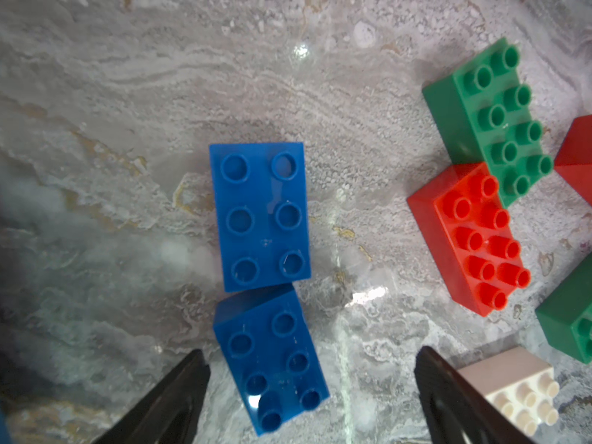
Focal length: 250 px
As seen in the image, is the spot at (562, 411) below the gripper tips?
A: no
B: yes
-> B: yes
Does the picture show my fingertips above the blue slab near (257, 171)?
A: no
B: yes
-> A: no
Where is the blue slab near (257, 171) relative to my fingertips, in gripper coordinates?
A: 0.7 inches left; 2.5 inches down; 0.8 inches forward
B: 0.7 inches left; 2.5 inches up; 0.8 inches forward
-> B: 0.7 inches left; 2.5 inches up; 0.8 inches forward
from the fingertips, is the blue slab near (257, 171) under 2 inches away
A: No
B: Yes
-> A: No
